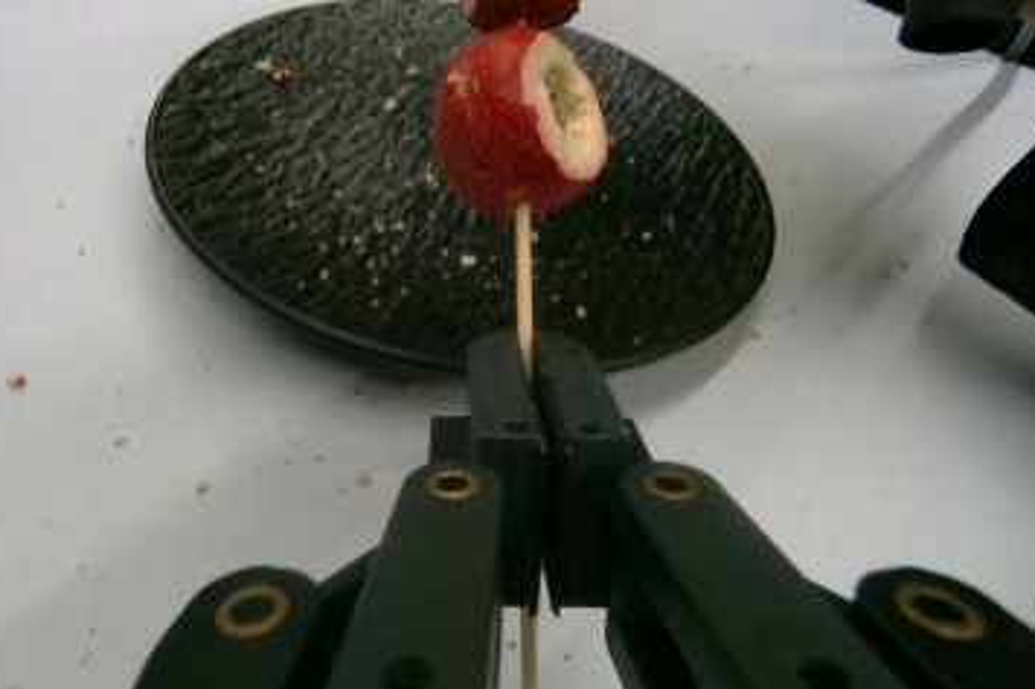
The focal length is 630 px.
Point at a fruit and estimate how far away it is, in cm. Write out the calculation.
Pixel: (521, 138)
Endpoints: (483, 39), (551, 209)
Span in pixels = sqrt((551 - 483)^2 + (209 - 39)^2) = 183 px
Real span: about 2.7 cm
Distance from the camera = focal length * real span / span in pixels = 630 * 2.7 / 183 = 9.3 cm
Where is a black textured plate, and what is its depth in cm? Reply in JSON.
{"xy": [297, 181], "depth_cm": 20.3}
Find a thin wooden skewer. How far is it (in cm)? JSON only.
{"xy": [521, 210], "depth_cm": 9.9}
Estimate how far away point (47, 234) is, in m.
0.188
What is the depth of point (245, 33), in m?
0.238
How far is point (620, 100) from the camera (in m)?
0.261
